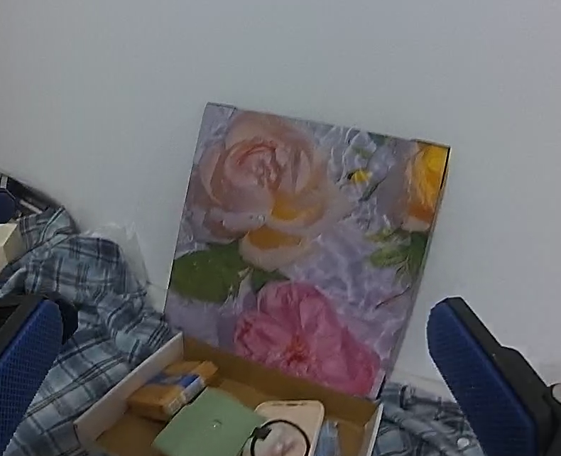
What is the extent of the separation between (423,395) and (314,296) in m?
0.172

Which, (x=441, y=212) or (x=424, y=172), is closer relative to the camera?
(x=424, y=172)

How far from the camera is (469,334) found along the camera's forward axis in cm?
9.4

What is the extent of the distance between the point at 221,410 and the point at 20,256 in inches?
14.39

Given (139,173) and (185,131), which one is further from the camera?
(139,173)

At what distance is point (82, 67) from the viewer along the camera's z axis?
0.597 meters

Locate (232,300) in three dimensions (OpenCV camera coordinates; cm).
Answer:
(-5.6, 8.7, 51.8)

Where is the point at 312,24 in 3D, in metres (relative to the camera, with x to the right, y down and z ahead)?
(0.040, -0.226, 0.452)

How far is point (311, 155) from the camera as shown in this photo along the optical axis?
1.543 feet

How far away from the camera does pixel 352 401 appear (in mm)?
422

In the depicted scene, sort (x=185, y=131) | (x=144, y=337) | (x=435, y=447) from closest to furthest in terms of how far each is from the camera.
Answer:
(x=435, y=447), (x=144, y=337), (x=185, y=131)

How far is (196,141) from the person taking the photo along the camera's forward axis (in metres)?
0.554

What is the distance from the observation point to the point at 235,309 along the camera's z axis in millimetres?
518

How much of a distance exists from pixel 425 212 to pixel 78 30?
0.570 m

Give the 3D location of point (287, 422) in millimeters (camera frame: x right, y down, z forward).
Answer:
(10, 183, 380)

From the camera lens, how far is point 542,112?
0.386 m

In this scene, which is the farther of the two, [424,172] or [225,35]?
[225,35]

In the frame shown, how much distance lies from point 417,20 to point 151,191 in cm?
42.0

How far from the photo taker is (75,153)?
0.648m

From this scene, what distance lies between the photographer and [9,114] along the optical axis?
700 mm

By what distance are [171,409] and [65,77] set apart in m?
0.539

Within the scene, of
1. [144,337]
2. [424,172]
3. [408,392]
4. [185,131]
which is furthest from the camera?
[185,131]

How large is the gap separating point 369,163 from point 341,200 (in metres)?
0.050
